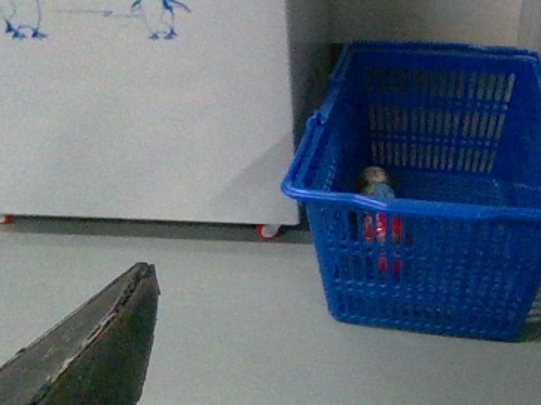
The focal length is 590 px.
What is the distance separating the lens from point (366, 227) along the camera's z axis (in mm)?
719

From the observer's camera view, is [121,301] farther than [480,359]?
No

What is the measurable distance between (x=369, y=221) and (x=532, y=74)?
40.5cm

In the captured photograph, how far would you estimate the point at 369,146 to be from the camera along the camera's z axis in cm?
106.9

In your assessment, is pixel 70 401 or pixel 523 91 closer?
pixel 70 401

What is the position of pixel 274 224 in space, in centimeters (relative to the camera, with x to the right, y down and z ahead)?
(0.8, 3.3, 92.4)

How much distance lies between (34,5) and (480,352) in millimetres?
727

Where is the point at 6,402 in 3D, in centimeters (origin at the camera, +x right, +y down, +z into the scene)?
(-3.0, 2.3, 7.5)

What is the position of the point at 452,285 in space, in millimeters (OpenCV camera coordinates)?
(232, 106, 743)

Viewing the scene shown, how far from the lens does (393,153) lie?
1.09 meters

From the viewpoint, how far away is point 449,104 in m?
1.00

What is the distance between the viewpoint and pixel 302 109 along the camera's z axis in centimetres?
86.6

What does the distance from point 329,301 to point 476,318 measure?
19.8 cm

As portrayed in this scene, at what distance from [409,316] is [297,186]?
25.4 cm

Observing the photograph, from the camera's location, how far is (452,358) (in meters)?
0.77

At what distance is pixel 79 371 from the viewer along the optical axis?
0.269ft

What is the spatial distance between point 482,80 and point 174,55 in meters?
0.52

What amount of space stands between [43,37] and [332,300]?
20.12 inches

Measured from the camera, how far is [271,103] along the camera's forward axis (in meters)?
0.80

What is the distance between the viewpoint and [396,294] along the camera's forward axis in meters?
0.78
